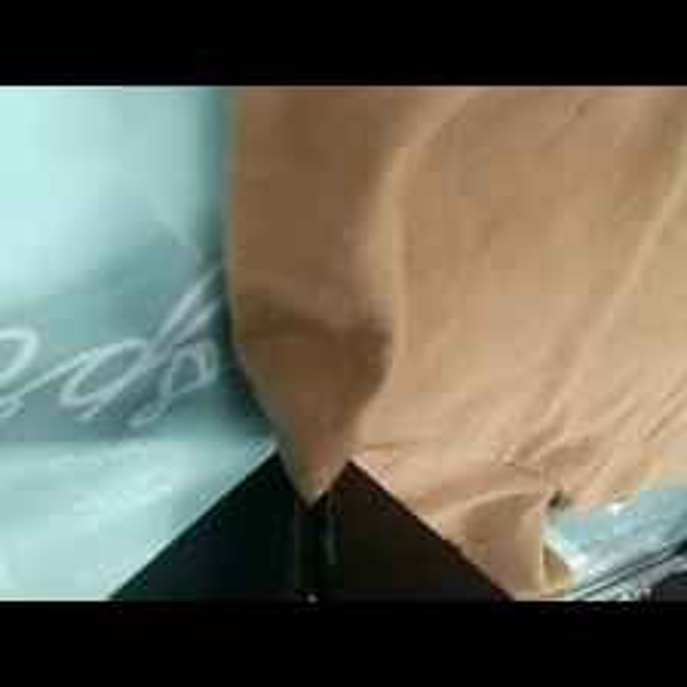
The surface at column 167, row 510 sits 0.172 metres from the camera.
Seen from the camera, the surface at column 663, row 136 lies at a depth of 0.187 metres.
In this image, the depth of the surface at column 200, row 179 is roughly 0.121 metres.
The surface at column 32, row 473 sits 0.141 metres from the camera.
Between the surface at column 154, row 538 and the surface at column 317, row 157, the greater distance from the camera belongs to the surface at column 154, row 538.
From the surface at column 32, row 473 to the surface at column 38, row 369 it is 0.026 metres.
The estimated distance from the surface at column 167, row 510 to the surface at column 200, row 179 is 0.085 metres.
